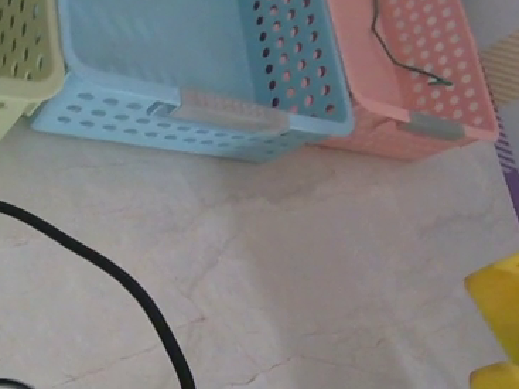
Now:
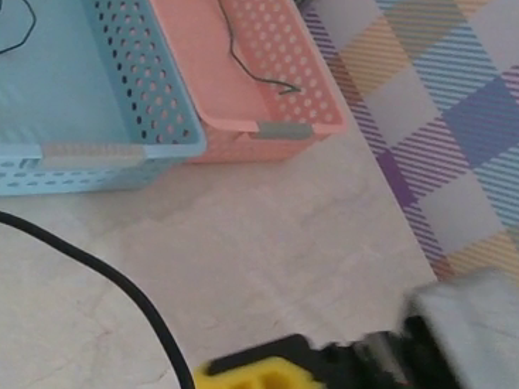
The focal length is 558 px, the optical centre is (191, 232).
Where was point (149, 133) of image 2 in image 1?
[281, 102]
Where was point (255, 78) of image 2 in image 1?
[395, 63]
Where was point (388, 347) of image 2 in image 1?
moved
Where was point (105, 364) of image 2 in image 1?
[195, 354]
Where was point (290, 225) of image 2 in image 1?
[408, 234]
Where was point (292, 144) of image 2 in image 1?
[431, 144]
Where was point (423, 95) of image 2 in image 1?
out of view
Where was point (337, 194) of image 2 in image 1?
[460, 209]
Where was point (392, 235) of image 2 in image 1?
hidden
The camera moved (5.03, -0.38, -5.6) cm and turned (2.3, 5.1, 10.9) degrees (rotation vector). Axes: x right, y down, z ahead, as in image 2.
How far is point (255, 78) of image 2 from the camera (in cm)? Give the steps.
Same point in image 1: (395, 63)
Lens distortion: small
Without the rotation = (395, 63) rotated by (-2.3, -5.1, -10.9) degrees = (307, 62)
Parallax in x = 307 - 255 = 52 px
Pixels from centre = 307 - 191 = 116 px
Depth = (focal length × move right - pixels from centre × move ahead) / parallax = (558 × 5.03 - 116 × (-5.6)) / 52 = (2806.74 - (-649.6)) / 52 = 3456.34 / 52 = 66.5 cm
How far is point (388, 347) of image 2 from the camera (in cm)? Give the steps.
Same point in image 1: it moved, so can't triangulate
Depth ≈ 18.7 cm
